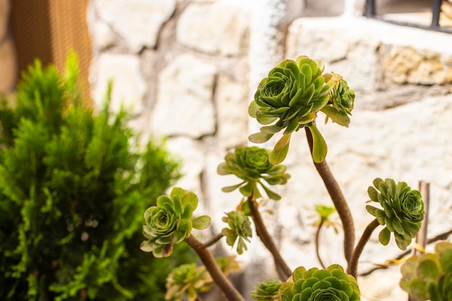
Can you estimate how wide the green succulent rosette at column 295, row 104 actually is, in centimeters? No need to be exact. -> 14 cm
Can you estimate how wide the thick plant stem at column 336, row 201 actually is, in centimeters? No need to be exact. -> 2 cm
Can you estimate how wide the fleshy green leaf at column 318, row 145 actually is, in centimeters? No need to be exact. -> 2 cm
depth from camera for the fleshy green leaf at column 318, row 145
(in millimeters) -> 1095 mm
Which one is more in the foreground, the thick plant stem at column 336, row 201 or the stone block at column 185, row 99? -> the thick plant stem
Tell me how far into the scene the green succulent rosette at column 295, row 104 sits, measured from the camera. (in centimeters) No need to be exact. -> 105 cm
